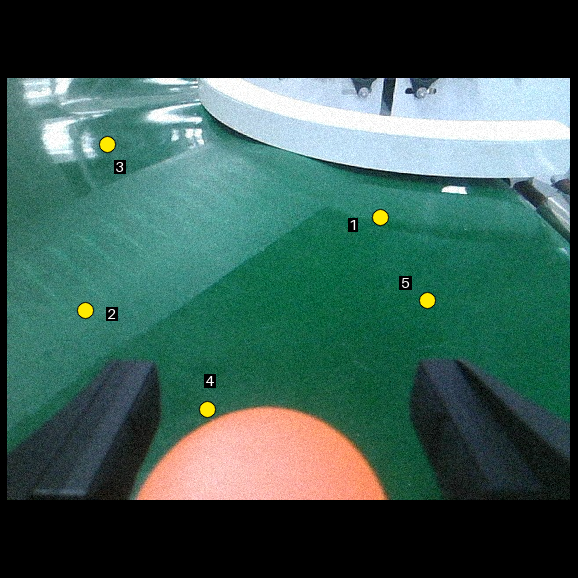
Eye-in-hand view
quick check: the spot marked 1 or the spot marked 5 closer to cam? the spot marked 5
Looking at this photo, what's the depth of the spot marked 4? 7.4in
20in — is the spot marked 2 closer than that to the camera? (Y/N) Y
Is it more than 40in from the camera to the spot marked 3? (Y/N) N
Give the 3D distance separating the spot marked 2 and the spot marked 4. 3.7in
